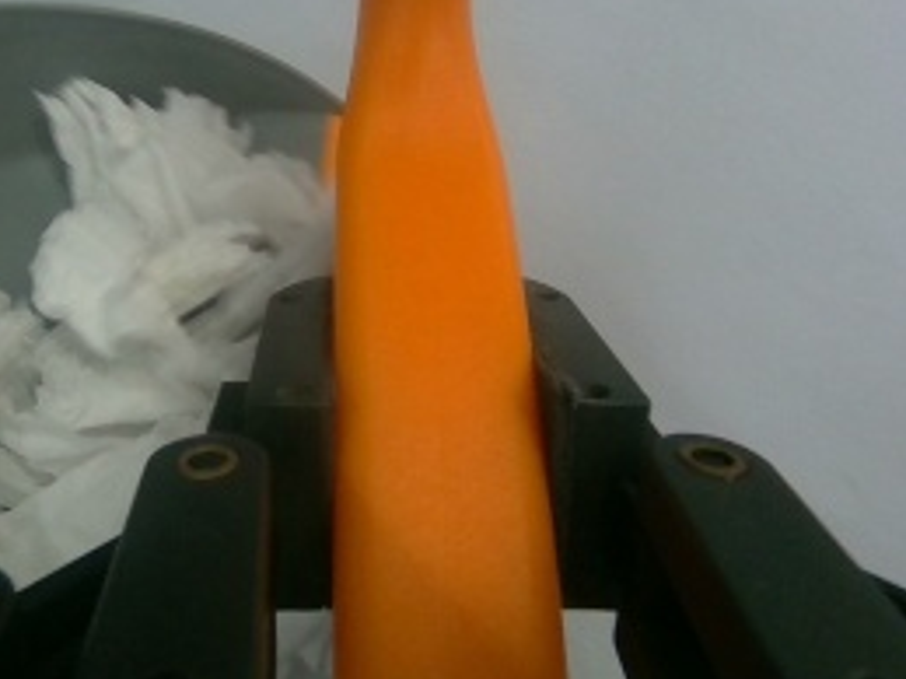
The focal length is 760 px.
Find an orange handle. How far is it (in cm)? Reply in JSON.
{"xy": [446, 561], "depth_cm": 7.4}
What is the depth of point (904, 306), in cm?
16.9
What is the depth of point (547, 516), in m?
0.08
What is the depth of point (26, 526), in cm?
13.3
